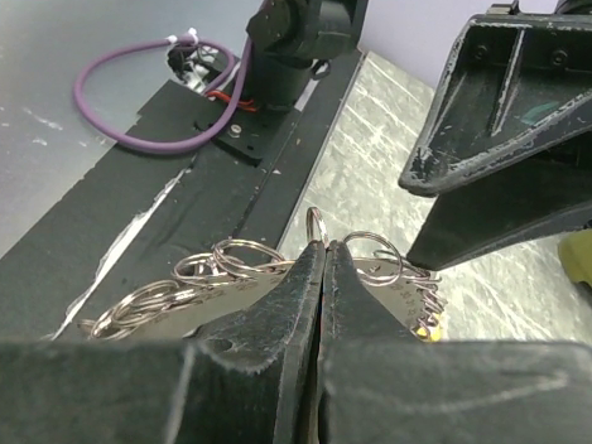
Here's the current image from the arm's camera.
Which one is farther, camera-wise: point (525, 54) or point (556, 312)?
point (556, 312)
Check: point (144, 66) nearer than 100 cm to camera? Reply YES or NO.
YES
Now determine: point (314, 13) or point (489, 97), which is farther from the camera?
point (314, 13)
Compare the depth of point (562, 76) and point (308, 202). Which is farther?
point (308, 202)
